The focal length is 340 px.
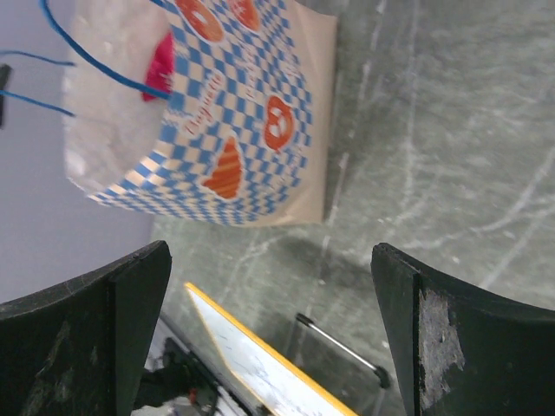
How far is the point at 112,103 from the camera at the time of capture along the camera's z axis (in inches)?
17.78

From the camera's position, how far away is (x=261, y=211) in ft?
1.25

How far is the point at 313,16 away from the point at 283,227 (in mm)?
288

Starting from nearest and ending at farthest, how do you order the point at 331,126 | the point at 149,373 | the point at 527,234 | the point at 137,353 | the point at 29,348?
the point at 29,348 → the point at 137,353 → the point at 527,234 → the point at 331,126 → the point at 149,373

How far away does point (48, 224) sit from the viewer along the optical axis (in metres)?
0.70

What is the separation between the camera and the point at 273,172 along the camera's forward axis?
0.34 m

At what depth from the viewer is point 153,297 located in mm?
128

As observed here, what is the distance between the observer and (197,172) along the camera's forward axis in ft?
0.89

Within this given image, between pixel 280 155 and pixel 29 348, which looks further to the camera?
pixel 280 155

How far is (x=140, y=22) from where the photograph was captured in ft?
1.43

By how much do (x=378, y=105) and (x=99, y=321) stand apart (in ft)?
1.29

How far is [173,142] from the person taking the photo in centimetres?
24.0

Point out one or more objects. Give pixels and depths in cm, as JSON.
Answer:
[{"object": "bag", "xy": [244, 113], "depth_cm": 28.1}]

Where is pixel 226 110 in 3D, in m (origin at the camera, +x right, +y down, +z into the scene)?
(-0.045, -0.074, 0.266)

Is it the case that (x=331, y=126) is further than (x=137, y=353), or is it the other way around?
(x=331, y=126)

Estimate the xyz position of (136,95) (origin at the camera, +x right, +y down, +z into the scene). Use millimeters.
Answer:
(-204, -152, 469)

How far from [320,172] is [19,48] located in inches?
23.47

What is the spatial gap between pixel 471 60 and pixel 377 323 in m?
0.30
